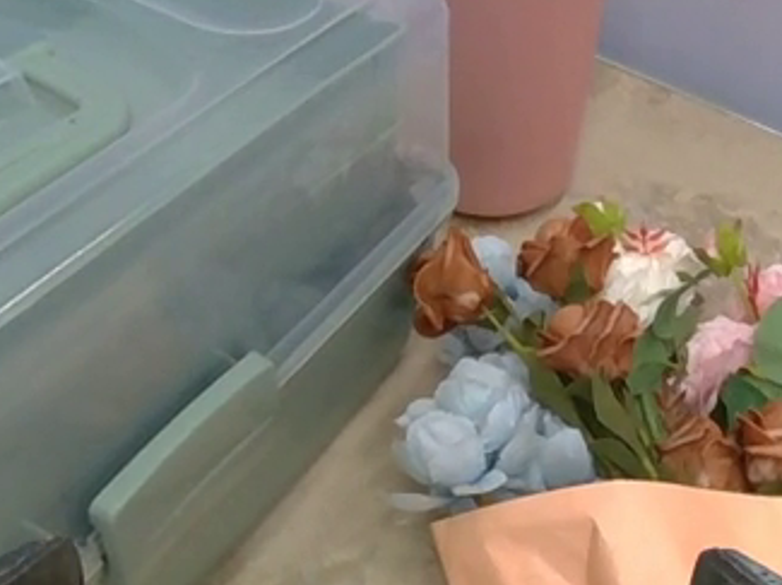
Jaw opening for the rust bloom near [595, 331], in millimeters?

41mm

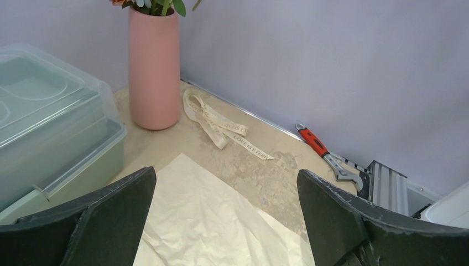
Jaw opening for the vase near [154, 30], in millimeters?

105mm

